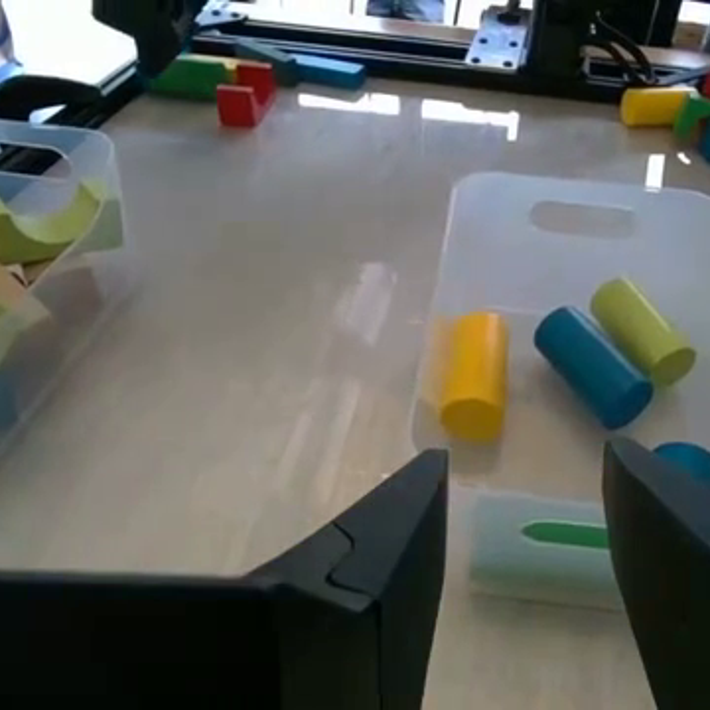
Suppose the yellow cylinder at (474, 383) moved straight down the image without any sideways drift. Would it end up in the left half of the frame?

no

If a scanner swept across the photo starting from its left edge, which would it reach first, the yellow block at (649, 105) or the yellow cylinder at (474, 383)?

the yellow cylinder

With two side-by-side cameras at this spot, which would have the smaller pixel offset between views: the yellow block at (649, 105) or the blue cylinder at (602, 375)?

the yellow block

Splitting the image down the middle and listing items per half, on which half's list, left or right, does the yellow-green cylinder at (649, 342) not appear?

left

If a scanner read this picture from top to bottom, which of the yellow block at (649, 105) or the yellow cylinder at (474, 383) would get scanned first?

the yellow block

